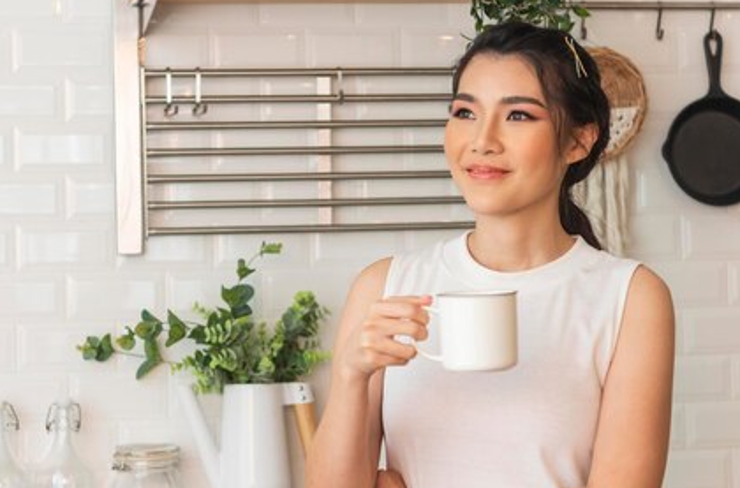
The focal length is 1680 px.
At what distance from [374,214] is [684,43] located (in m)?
0.68

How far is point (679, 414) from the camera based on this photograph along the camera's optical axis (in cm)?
313

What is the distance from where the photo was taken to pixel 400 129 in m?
3.05

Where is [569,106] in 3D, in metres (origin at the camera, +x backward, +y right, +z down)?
(-2.03, 0.24, -0.17)

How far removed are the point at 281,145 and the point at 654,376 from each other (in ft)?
3.96

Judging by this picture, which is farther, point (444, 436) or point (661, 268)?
point (661, 268)

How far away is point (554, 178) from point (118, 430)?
3.98ft

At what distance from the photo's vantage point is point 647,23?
3.14 m

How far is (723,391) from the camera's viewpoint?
315cm

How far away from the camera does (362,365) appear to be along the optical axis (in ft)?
5.98

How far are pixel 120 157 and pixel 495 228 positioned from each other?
1.10m

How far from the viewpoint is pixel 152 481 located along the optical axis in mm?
2885

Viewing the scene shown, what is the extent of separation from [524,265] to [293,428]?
40.0 inches

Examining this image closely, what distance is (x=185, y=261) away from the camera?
2.98 m

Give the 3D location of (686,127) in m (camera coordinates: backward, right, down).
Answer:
(-3.12, 0.59, -0.22)

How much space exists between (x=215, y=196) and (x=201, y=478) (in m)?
0.50

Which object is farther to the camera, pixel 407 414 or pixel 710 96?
pixel 710 96

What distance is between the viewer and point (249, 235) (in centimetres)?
300

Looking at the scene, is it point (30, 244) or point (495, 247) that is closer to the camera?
point (495, 247)

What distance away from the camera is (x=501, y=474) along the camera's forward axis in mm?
1955

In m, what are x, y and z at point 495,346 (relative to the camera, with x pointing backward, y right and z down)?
(-1.78, 0.13, 0.11)
